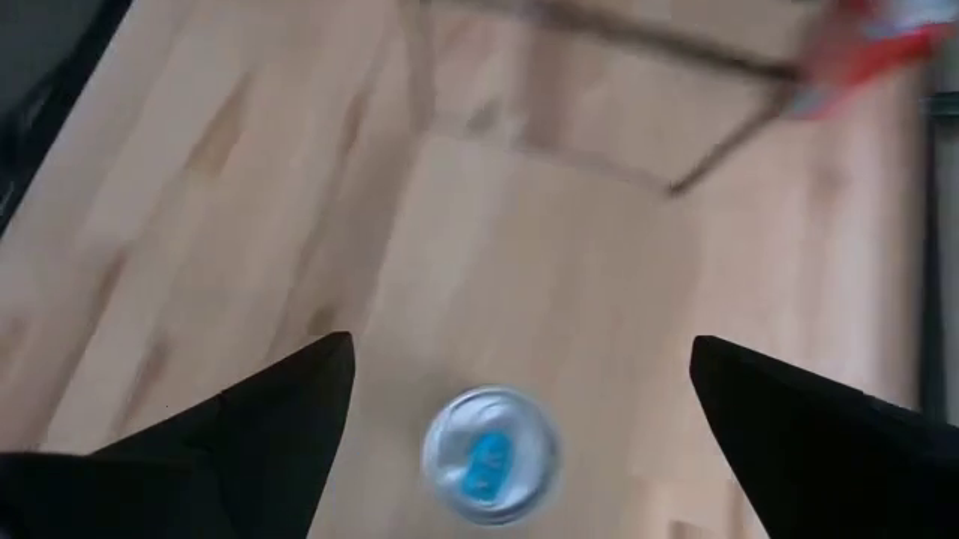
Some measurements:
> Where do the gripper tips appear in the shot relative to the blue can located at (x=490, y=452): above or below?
above
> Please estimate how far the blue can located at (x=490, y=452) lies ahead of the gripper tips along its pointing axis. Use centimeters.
15.6 cm
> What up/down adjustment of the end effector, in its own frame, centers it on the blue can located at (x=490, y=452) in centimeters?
16.6 cm down
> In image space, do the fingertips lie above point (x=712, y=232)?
no
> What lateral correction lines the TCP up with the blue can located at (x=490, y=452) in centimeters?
1.0 cm left
